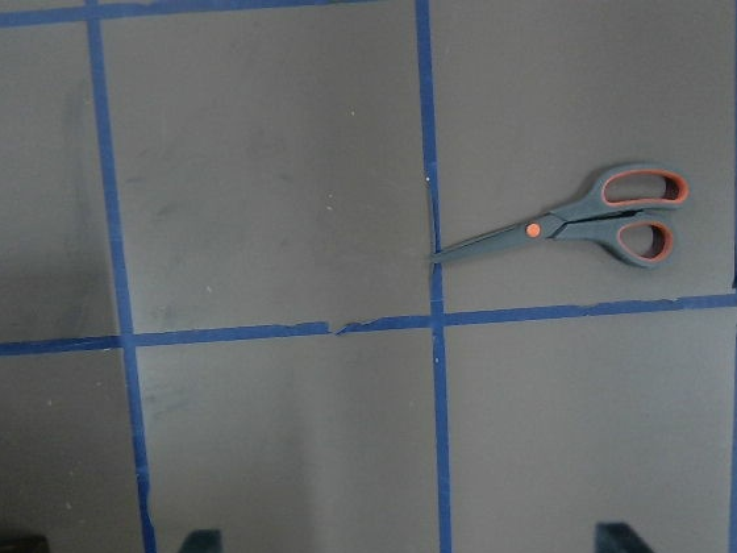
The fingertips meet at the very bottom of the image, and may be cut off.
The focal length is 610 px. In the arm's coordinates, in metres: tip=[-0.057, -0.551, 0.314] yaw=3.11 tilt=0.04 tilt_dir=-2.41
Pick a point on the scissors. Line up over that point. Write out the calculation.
Scissors: pixel (600, 217)
Where the gripper would land: (366, 362)
Offset right in the image ≈ 0.181 m
Offset up in the image ≈ 0.106 m
Image right, in the arm's axes = (cos(yaw), sin(yaw)) = (cos(3.11), sin(3.11)) = (-1.000, 0.032)
Image up, in the arm's axes = (-sin(yaw), cos(yaw)) = (-0.032, -1.000)
Move = offset right · image right + offset up · image up = 0.181 · (-1.000, 0.032) + 0.106 · (-0.032, -1.000) = (-0.184, -0.100) m
Goal = tip + move = (-0.057, -0.551) + (-0.184, -0.100) = (-0.241, -0.651) m
Distance to move = √((-0.184)² + (-0.100)²) = 0.209 m
Lined up before the move (within 0.02 m)? 0.209 ≥ 0.02, so no
